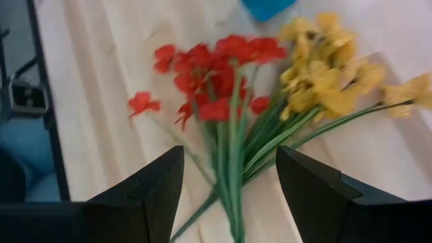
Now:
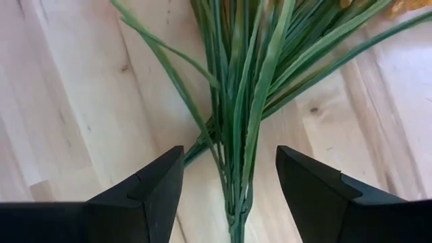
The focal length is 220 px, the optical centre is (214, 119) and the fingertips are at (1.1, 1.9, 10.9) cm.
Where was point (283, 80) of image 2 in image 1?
[256, 160]
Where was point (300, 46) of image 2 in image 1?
[267, 139]
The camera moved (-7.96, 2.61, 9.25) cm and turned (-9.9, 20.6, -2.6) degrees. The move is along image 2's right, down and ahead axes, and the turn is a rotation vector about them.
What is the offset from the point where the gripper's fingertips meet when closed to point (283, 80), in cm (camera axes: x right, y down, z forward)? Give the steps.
Match in image 1: (256, 160)
Lens distortion: small
Corrected for the turn = (256, 160) rotated by (9.9, -20.6, 2.6) degrees = (175, 121)
Disparity in x = 175 - 283 = -108 px
Pixels from centre = 175 - 214 = -39 px
Depth = (focal length * move right - pixels from centre * move ahead) / disparity = (220 * (-7.96) - (-39) * 9.25) / (-108) = (-1751.2 - (-360.75)) / (-108) = -1390.45 / (-108) = 12.9 cm
Right of the camera = (x - centre x) * depth / focal length = (283 - 214) * 12.9 / 220 = 4.0 cm
Down from the camera = (y - centre y) * depth / focal length = (80 - 119) * 12.9 / 220 = -2.3 cm
From the fingertips = (right, down, depth) - fingertips = (4.0, -2.3, 12.9) - (1.1, 1.9, 10.9) = (2.9, -4.2, 2.0) cm
Would the fingertips close on that exact spot? no
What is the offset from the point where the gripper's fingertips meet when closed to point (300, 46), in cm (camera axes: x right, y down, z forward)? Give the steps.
Match in image 1: (267, 139)
Lens distortion: small
Corrected for the turn = (267, 139) rotated by (9.9, -20.6, 2.6) degrees = (187, 101)
Disparity in x = 187 - 300 = -113 px
Pixels from centre = 187 - 214 = -27 px
Depth = (focal length * move right - pixels from centre * move ahead) / disparity = (220 * (-7.96) - (-27) * 9.25) / (-113) = (-1751.2 - (-249.75)) / (-113) = -1501.45 / (-113) = 13.3 cm
Right of the camera = (x - centre x) * depth / focal length = (300 - 214) * 13.3 / 220 = 5.2 cm
Down from the camera = (y - centre y) * depth / focal length = (46 - 119) * 13.3 / 220 = -4.4 cm
From the fingertips = (right, down, depth) - fingertips = (5.2, -4.4, 13.3) - (1.1, 1.9, 10.9) = (4.1, -6.3, 2.4) cm
Would the fingertips close on that exact spot? no
